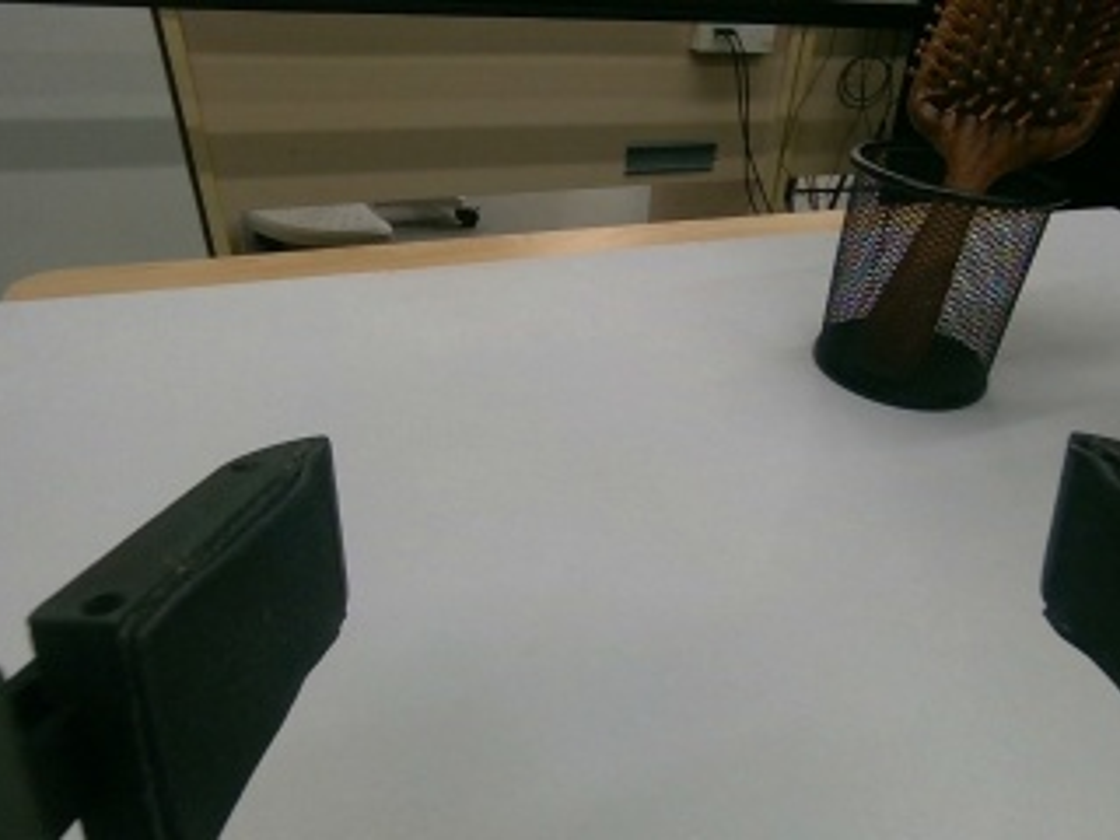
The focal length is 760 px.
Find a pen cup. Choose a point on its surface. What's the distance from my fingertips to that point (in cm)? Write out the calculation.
Where the fingertips would meet: pixel (679, 463), depth ≈ 11.2 cm
Pen cup: pixel (936, 250), depth ≈ 30.4 cm
Ahead = object depth - fingertip depth = 30.4 - 11.2 = 19.2 cm
Right of the fingertips ≈ 12.2 cm
Down from the fingertips ≈ -7.4 cm
Distance = sqrt(ahead^2 + right^2 + down^2) = sqrt(19.2^2 + 12.2^2 + (-7.4)^2) = 23.9 cm
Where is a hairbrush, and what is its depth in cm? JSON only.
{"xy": [1023, 61], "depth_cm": 31.4}
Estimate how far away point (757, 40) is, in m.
1.502
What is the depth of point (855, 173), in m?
0.322
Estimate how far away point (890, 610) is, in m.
0.235
